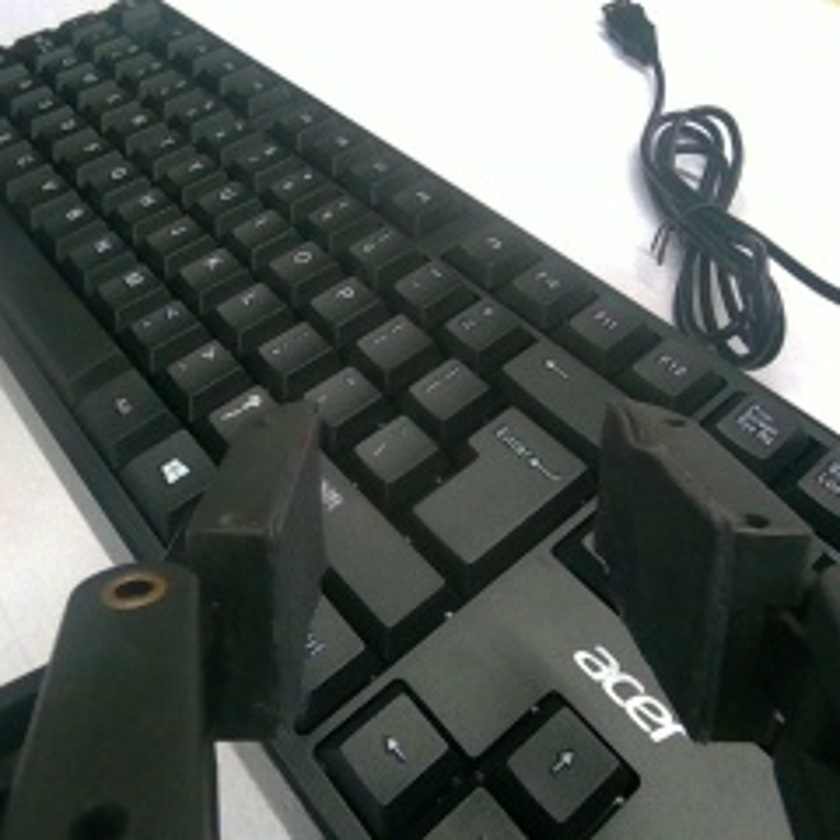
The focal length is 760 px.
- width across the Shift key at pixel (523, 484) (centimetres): 1.9
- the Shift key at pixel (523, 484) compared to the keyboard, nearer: Shift key
